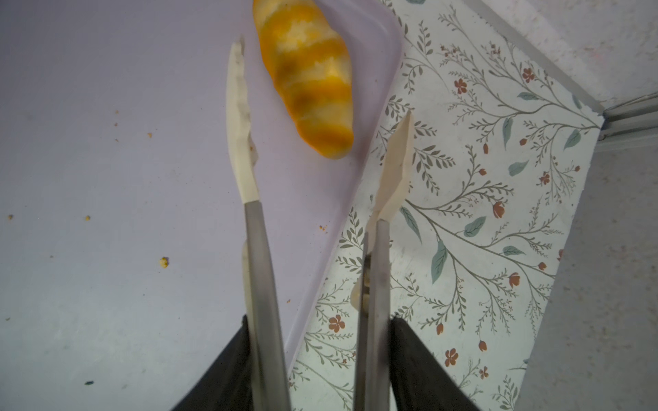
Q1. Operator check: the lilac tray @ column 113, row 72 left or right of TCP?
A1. Left.

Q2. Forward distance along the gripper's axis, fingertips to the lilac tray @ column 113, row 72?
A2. 12.2 centimeters or so.

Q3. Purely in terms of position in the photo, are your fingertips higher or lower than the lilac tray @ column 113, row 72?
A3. In the photo, the fingertips appear lower than the lilac tray @ column 113, row 72.

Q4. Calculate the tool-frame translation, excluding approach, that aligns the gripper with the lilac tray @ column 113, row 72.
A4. Go 14.7 centimeters to the left and 9.0 centimeters up.

